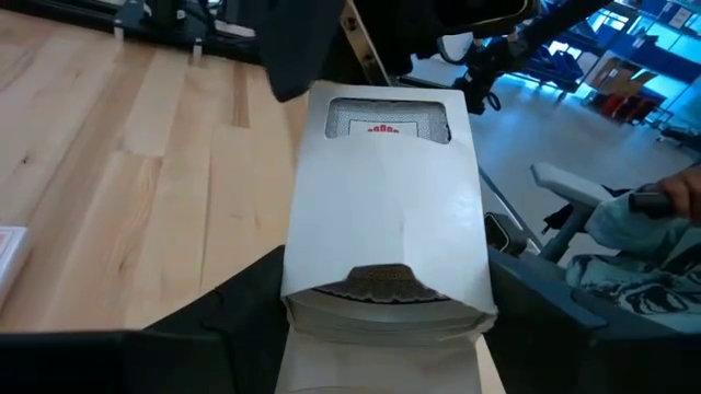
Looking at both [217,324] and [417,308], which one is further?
[417,308]

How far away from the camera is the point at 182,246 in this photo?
28.6 centimetres

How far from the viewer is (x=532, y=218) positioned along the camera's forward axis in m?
2.31

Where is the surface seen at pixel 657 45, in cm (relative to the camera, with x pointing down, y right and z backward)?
(-198.1, 389.9, -448.9)

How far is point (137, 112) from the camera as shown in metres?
0.40

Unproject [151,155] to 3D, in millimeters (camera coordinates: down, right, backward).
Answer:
(-45, -202, -354)

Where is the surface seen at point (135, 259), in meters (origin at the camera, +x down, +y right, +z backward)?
(0.045, -0.163, -0.263)

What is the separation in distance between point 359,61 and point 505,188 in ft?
8.45

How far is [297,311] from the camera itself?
8.6 centimetres

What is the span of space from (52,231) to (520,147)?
3477mm

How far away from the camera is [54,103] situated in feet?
1.21

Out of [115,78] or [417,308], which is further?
[115,78]

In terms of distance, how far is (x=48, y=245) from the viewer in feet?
0.82

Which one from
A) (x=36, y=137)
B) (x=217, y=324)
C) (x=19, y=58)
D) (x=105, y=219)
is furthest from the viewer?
(x=19, y=58)

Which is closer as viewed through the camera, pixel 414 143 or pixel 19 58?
pixel 414 143

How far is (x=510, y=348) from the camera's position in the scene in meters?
0.08

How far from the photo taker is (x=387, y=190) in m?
0.10

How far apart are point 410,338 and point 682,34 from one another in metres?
6.26

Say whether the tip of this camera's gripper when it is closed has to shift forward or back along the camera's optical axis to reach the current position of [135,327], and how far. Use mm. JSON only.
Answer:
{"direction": "forward", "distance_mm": 118}

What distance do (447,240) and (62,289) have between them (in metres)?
0.26

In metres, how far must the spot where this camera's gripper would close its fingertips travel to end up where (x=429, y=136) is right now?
0.05

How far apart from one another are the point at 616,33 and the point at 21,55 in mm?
6075

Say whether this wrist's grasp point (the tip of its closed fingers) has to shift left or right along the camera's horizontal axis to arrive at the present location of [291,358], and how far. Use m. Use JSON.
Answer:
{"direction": "left", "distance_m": 0.026}

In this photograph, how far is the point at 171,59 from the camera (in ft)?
1.72

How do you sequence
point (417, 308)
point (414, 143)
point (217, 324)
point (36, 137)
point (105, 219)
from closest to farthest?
1. point (217, 324)
2. point (417, 308)
3. point (414, 143)
4. point (105, 219)
5. point (36, 137)

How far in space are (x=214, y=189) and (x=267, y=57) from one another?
26.0cm

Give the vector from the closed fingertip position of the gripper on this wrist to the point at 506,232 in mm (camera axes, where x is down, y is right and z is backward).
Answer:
(13, 144, -244)
